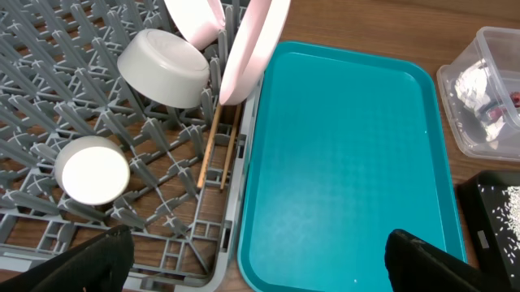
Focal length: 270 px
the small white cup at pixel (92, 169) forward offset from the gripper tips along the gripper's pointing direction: 14.2 cm
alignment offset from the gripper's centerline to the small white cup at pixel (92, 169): 15.9 cm to the left / 5.6 cm down
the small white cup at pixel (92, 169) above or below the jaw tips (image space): above
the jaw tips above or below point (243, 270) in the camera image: above
